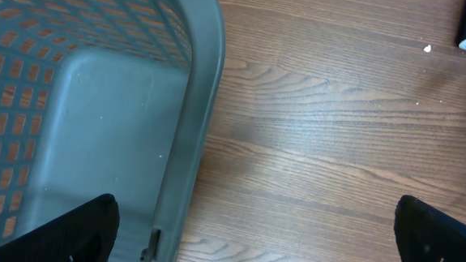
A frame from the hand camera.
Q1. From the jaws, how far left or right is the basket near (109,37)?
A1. My estimate is 18.7 centimeters to the left.

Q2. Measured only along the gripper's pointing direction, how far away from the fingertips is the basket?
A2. Approx. 27.9 centimeters.

